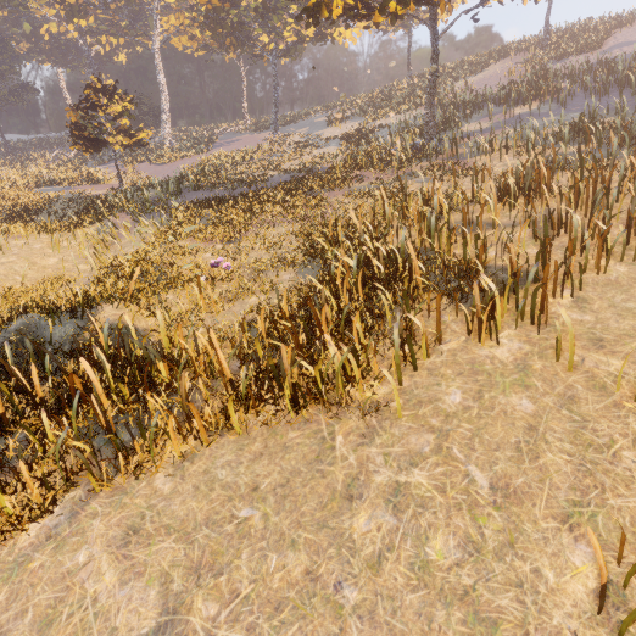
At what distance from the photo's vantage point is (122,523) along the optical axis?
501cm

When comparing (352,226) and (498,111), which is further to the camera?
(498,111)

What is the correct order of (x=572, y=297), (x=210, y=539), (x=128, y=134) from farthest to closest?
(x=128, y=134), (x=572, y=297), (x=210, y=539)

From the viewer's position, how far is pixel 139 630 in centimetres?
396

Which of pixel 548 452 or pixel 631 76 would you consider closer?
pixel 548 452

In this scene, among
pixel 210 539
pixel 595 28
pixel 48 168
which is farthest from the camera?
pixel 48 168

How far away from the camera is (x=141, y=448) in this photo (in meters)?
6.10

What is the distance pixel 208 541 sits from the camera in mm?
4666

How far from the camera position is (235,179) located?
2350 cm

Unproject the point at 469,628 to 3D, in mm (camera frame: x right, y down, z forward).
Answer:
(1317, 2702, 3579)

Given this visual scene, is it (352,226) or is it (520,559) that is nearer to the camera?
(520,559)

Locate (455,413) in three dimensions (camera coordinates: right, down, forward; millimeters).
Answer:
(1913, 1330, 5616)

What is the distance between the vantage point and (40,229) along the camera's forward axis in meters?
20.2

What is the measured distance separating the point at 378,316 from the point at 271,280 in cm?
401

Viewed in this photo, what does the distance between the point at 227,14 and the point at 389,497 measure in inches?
1600

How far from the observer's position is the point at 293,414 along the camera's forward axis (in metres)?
6.22

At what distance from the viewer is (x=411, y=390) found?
20.2 ft

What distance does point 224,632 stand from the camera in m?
3.85

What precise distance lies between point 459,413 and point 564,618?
7.93 feet

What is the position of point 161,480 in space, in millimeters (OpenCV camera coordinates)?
(-2225, 2288, 5537)

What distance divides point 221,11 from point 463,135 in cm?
2584

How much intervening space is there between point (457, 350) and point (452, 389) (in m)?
0.97

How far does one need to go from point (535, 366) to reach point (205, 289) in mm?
8860
